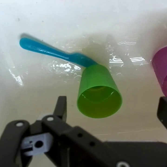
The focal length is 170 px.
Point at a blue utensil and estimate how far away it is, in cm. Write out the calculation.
Pixel: (46, 50)
Endpoints: (19, 41), (96, 64)
Size in pixels = sqrt((96 - 19)^2 + (64 - 41)^2) = 80 px
Real size: about 14.8 cm
Distance = focal length * real size / size in pixels = 170 * 14.8 / 80 = 31.4 cm
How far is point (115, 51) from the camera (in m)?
0.323
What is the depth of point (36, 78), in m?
0.361
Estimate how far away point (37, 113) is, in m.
0.414
